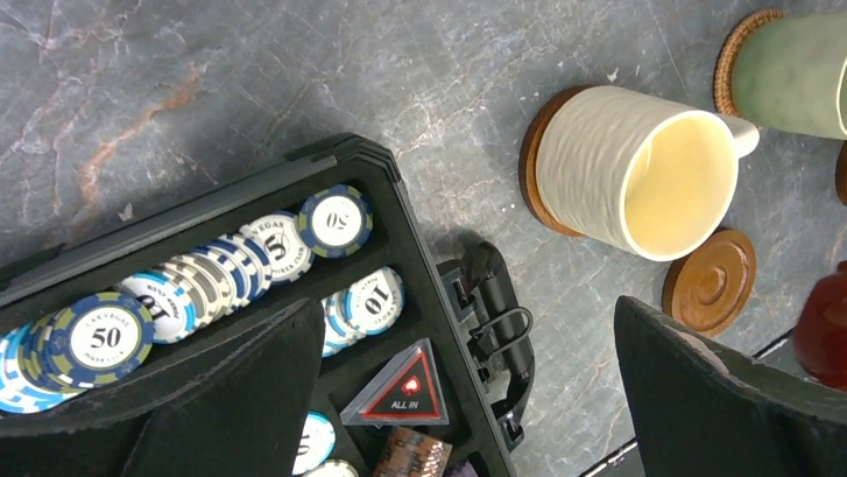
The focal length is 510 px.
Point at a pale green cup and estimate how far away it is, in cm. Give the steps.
Position in the image: (826, 65)
Edge pixels: (820, 15), (833, 138)
Apparent size = sqrt((833 - 820)^2 + (138 - 15)^2) = 124 px
Actual size: about 8.6 cm
Distance from the camera = focal length * actual size / apparent size = 510 * 8.6 / 124 = 35.4 cm
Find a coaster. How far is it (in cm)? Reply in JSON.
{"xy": [764, 16], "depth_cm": 40.0}
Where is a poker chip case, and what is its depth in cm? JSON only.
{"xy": [64, 273], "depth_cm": 21.1}
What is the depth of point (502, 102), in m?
0.330
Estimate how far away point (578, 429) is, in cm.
46.4
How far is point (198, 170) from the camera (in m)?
0.266
